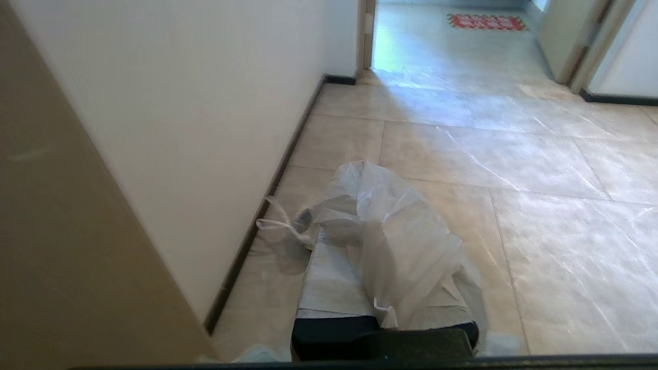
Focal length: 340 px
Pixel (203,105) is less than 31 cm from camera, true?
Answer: Nope
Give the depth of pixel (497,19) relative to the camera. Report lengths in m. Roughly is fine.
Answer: 2.81 m
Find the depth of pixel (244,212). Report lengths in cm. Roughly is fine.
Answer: 98 cm
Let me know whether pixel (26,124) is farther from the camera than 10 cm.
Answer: Yep
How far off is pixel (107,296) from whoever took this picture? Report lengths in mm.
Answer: 275 mm
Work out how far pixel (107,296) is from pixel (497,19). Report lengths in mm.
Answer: 3363 mm
